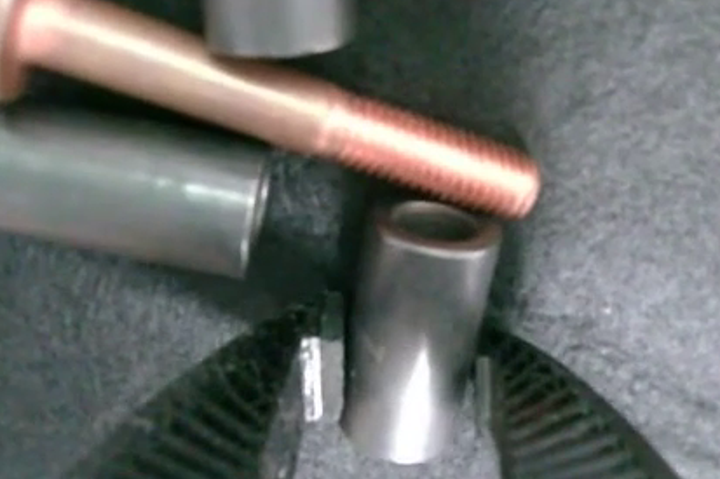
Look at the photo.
(1) Estimate depth: the short dark grey metal sleeve. [cm]
Solution: 11.8 centimeters
(2) How far does the copper-coloured flanged bolt lie from the point of view of this shot (cm)?
Solution: 11.8 centimeters
(3) How far should the jaws open to grab the short dark grey metal sleeve (cm)?
Solution: 2.0 centimeters
(4) If you measured straight from the copper-coloured flanged bolt at column 215, row 77 to the short dark grey metal sleeve at column 414, row 321 with a ruler, what would you get (cm)?
Solution: 4.7 centimeters
(5) The short dark grey metal sleeve length (cm)?
Solution: 4.2 centimeters
